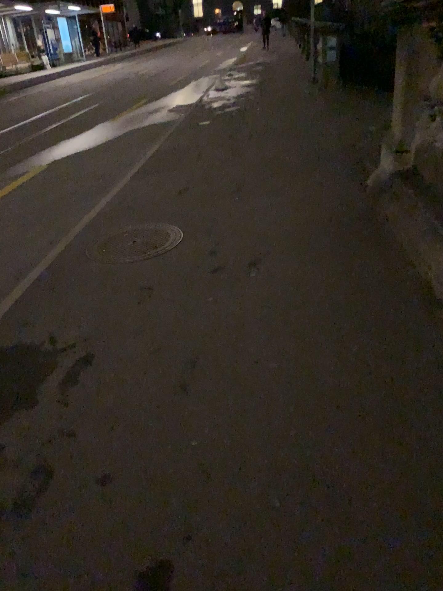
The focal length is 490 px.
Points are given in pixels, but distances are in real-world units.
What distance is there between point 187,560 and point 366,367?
1093 mm

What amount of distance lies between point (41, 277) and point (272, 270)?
1589 millimetres

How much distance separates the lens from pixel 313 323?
2.45 metres

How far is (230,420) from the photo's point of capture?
1.92 metres

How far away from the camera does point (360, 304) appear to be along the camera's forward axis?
2.55 meters

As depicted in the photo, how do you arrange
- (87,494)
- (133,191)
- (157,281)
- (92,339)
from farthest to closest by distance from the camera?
(133,191), (157,281), (92,339), (87,494)

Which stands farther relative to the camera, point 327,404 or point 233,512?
point 327,404

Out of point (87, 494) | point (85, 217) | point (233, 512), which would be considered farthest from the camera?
point (85, 217)

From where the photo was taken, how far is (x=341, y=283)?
2770mm

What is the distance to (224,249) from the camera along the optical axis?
339cm

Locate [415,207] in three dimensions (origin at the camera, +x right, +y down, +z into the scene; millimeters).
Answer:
(1130, -471, 2838)

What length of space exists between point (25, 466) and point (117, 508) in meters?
0.45

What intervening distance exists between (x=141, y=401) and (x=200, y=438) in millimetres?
357

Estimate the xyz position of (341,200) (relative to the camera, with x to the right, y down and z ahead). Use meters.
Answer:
(0.97, -0.71, 3.92)

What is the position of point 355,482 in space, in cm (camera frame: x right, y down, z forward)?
(44, 63, 159)

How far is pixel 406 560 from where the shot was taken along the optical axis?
53.0 inches

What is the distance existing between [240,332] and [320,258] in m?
0.93

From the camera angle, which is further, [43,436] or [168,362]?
[168,362]

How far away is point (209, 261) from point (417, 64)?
74.2 inches

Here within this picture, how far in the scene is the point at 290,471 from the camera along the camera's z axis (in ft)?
5.47

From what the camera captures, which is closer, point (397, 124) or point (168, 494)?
point (168, 494)

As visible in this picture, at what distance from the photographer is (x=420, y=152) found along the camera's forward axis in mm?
3277

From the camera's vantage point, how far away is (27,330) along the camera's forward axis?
8.99ft
